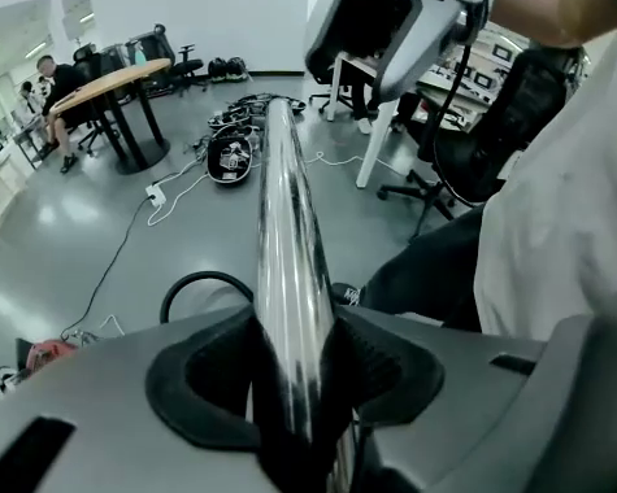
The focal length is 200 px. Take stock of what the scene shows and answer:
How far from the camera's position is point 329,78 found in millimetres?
1782

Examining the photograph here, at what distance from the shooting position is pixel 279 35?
2.15 metres

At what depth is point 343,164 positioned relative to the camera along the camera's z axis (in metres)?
1.49

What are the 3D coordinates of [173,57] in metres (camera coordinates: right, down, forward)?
(-2.033, -2.789, 1.707)

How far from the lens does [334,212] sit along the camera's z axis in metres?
1.22

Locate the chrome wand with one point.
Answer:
(282,206)

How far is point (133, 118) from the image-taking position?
1719 mm

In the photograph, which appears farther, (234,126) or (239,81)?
(239,81)

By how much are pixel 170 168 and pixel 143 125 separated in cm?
126.6

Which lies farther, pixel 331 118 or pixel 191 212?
pixel 331 118

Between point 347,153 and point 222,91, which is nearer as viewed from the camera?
point 347,153

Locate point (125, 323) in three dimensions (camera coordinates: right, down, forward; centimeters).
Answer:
(-87.9, 42.8, 73.3)

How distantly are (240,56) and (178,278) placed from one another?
376.7 cm

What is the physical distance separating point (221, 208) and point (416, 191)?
1299 millimetres

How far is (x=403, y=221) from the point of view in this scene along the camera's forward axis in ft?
4.08

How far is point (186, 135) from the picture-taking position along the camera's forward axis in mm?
1542

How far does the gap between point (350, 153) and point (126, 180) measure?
193.5 centimetres

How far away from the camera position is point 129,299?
0.79 meters
